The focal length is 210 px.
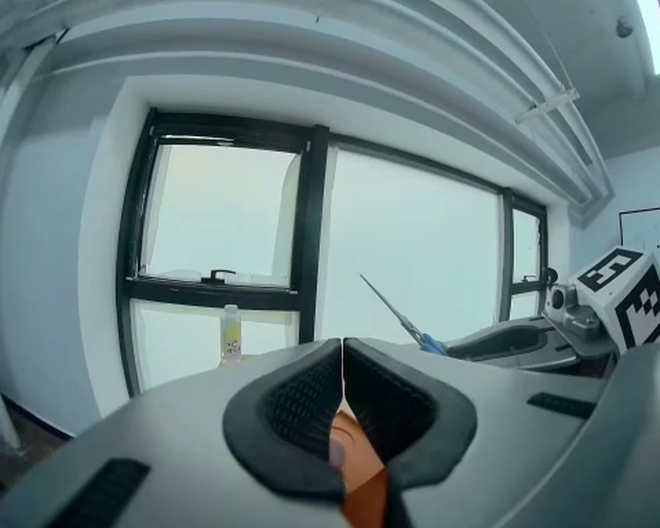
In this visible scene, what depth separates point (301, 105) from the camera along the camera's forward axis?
0.773 m

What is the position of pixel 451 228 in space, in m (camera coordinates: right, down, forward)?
(0.835, -0.235, 1.292)

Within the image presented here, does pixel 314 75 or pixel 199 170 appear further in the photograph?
pixel 199 170

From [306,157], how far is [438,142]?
2.404 ft

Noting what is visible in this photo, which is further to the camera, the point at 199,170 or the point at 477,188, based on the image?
the point at 477,188

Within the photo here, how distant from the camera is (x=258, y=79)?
0.613 meters

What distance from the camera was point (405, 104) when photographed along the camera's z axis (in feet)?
2.617

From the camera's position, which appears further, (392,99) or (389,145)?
(389,145)

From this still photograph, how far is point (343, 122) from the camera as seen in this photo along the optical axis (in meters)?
0.886

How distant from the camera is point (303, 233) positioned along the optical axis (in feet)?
3.150

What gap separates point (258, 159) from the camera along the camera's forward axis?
0.946 metres

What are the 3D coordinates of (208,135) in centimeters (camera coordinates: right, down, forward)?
(-60.2, -61.3, 82.5)

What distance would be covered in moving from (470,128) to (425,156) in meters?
0.330

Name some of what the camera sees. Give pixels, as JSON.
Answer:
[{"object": "scissors", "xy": [396, 316]}]

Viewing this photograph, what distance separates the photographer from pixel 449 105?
870mm

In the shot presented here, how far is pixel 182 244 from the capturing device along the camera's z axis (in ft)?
2.948

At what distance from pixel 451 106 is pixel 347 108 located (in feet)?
2.120

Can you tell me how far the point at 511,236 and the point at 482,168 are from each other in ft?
2.352
